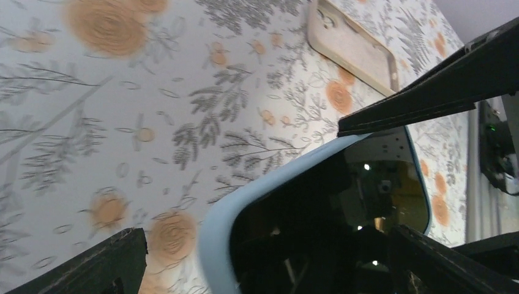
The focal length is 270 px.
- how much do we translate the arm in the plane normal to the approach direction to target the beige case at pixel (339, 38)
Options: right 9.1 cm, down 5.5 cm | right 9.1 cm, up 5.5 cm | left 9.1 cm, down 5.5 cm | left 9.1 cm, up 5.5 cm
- right 9.1 cm, up 5.5 cm
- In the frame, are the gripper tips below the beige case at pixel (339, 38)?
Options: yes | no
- yes
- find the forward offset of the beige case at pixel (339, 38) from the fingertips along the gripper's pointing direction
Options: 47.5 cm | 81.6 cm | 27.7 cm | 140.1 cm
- 27.7 cm
